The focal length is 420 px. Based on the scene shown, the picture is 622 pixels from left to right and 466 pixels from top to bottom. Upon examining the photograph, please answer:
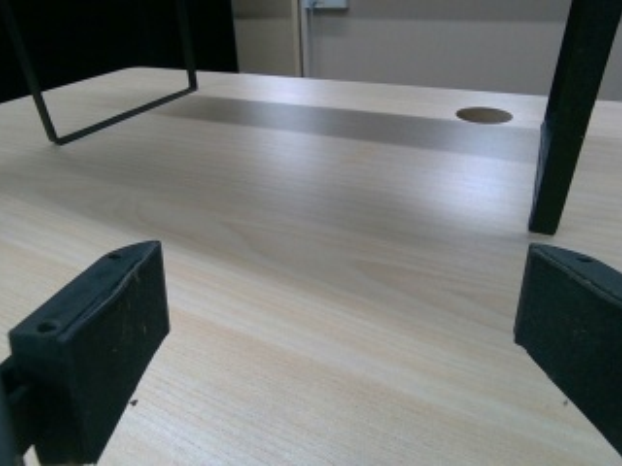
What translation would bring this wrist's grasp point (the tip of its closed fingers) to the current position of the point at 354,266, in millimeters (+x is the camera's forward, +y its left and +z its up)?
(166, -22, -16)

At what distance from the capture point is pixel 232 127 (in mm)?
513

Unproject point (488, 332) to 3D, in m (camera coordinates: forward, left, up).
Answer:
(0.226, -0.094, -0.053)

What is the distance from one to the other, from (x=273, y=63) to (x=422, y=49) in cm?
57.1

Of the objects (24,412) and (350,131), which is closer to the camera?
(24,412)

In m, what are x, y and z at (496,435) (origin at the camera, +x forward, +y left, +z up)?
(0.179, -0.078, -0.085)

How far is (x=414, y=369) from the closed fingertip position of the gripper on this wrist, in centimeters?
12.2

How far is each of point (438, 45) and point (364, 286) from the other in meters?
1.333

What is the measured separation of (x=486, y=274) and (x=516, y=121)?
0.298 meters

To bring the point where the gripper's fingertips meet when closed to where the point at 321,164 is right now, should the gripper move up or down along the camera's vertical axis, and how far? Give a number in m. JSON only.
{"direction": "up", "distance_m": 0.074}

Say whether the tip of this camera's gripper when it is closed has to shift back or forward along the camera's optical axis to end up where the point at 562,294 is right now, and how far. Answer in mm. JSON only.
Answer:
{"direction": "back", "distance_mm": 28}

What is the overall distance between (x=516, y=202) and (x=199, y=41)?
3.956 feet

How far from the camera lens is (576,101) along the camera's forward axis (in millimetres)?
252

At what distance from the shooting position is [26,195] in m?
0.390

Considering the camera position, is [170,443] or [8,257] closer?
[170,443]

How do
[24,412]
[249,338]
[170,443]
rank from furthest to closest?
1. [249,338]
2. [170,443]
3. [24,412]

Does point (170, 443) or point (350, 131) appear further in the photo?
point (350, 131)

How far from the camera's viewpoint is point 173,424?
188 millimetres

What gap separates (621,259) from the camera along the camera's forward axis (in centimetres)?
27.3

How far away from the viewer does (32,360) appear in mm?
61

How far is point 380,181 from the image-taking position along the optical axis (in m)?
0.380

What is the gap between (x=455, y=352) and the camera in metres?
0.216

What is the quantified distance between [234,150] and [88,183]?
148mm

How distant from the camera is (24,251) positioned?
0.309m

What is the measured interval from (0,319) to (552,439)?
0.976ft

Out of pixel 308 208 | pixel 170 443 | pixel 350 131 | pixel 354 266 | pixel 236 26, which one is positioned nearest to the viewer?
pixel 170 443

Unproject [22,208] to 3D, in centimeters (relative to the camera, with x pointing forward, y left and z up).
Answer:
(36.2, 25.3, 2.1)
